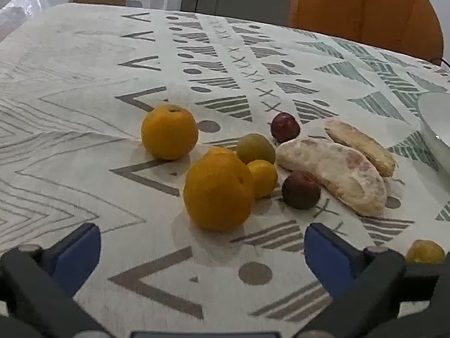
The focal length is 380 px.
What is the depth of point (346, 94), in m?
0.40
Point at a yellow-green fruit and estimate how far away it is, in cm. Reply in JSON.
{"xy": [252, 148], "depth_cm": 25.6}
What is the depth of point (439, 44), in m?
0.84
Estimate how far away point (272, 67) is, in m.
0.42
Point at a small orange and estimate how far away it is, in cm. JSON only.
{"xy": [169, 131], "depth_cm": 24.5}
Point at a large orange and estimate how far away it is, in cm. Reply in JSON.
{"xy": [218, 192], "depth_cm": 19.6}
